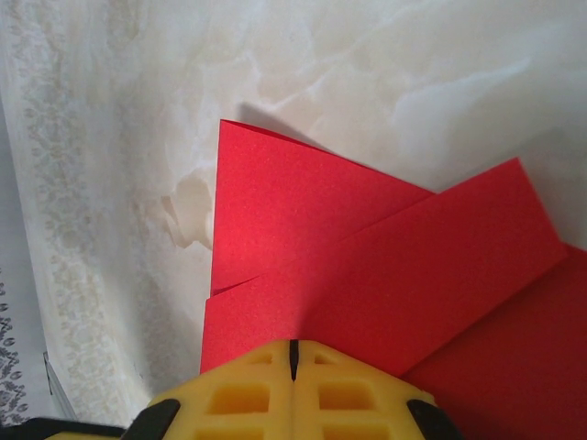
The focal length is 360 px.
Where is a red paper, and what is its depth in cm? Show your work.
Position in the image: (383, 295)
Opposite edges: (350, 237), (408, 368)
Size in the image = √((408 - 350)² + (368 - 237)²) = 143 px
True size ≈ 2.8 cm
Distance = focal length × true size / size in the image = 360 × 2.8 / 143 = 7.0 cm
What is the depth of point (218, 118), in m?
0.108
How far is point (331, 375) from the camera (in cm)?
7.2
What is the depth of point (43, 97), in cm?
28.5
